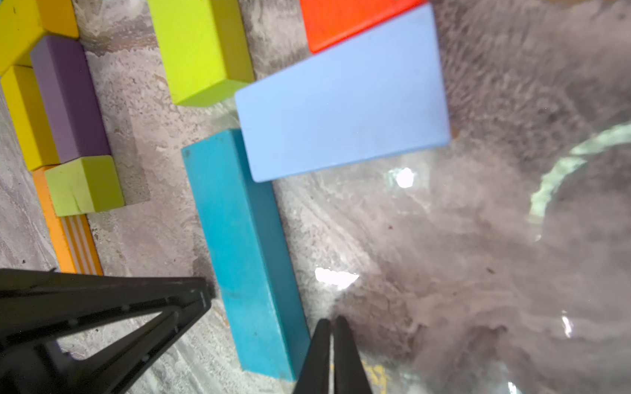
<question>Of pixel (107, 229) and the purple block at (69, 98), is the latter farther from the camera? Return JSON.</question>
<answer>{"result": false}</answer>
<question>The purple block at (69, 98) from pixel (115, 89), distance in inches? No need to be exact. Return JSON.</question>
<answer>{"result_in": 1}</answer>
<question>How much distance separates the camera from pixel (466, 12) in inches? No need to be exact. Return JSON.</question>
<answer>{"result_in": 2}</answer>
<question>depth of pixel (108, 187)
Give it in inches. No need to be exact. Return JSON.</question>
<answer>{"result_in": 6}</answer>
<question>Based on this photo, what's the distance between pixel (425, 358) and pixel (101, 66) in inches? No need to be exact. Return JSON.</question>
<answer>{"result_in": 8}</answer>
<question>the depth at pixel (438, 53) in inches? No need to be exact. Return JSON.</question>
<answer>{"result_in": 2}</answer>
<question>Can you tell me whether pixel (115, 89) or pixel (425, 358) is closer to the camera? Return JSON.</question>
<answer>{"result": "pixel (425, 358)"}</answer>
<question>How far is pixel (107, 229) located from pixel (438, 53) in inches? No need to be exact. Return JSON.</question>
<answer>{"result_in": 9}</answer>
